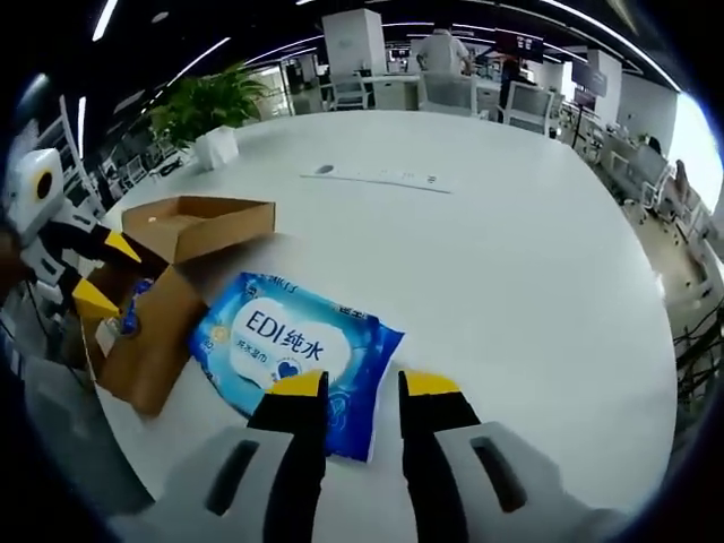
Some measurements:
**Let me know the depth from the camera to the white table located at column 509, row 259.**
0.247 m.

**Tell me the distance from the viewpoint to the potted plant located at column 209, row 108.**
0.462 m.

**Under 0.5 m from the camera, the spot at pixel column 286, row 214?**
Yes.

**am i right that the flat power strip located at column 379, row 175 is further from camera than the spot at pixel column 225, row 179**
No.

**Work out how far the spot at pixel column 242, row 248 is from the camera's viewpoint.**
0.316 m.

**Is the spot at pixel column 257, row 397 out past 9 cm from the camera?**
Yes.

